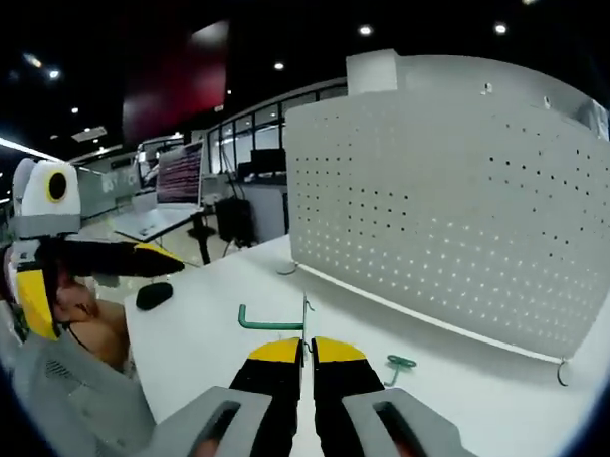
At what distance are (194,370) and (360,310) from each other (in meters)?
0.299

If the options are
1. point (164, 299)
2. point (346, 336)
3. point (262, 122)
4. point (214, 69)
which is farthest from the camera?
point (262, 122)

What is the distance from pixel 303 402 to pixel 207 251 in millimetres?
801

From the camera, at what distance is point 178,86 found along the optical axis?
48.0 centimetres

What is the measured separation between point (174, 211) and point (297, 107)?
1.918ft

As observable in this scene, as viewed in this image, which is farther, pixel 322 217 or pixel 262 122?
pixel 262 122

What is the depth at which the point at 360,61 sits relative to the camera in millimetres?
2119

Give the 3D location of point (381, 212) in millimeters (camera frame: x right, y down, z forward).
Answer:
(126, -27, 335)

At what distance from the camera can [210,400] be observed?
0.150ft

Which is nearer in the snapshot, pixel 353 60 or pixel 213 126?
pixel 353 60

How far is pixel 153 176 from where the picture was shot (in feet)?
11.698

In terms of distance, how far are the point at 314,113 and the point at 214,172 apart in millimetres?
6049

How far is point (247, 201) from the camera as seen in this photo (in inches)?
100.39

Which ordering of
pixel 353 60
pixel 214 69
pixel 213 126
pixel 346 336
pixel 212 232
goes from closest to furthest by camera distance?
1. pixel 346 336
2. pixel 214 69
3. pixel 353 60
4. pixel 212 232
5. pixel 213 126

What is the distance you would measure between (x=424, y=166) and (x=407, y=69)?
2895mm

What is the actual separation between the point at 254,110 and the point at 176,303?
215.24 inches

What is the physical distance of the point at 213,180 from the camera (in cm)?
495.1

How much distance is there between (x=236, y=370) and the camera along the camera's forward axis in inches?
9.36

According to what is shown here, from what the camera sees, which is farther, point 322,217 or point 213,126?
point 213,126

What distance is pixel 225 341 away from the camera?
289 millimetres

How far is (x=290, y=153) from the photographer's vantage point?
1.458 feet

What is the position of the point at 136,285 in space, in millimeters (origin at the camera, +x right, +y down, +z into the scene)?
(-1865, 599, 1730)

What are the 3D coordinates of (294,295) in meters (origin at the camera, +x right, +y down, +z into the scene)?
(-0.020, 0.135, 0.413)
